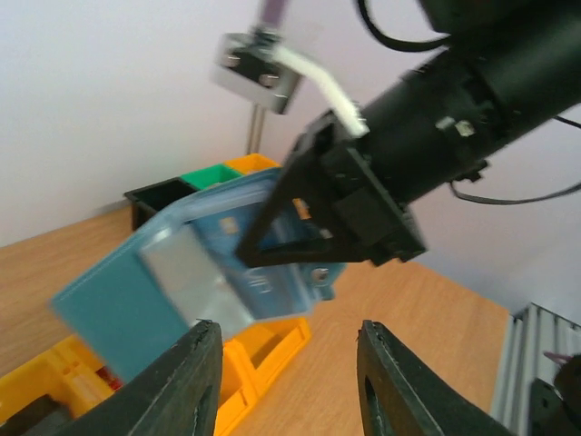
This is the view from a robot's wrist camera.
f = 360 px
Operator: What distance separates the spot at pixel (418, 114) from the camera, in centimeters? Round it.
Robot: About 16 centimeters from the camera.
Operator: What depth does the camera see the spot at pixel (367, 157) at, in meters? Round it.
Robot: That's 0.17 meters.
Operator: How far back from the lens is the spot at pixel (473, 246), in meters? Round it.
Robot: Estimated at 0.72 meters.
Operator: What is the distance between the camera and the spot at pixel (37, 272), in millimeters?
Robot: I'd say 521 millimeters.
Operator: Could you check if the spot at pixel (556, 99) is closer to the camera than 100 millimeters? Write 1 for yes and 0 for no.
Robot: 0
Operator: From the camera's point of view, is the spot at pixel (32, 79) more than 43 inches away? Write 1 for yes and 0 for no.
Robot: 0
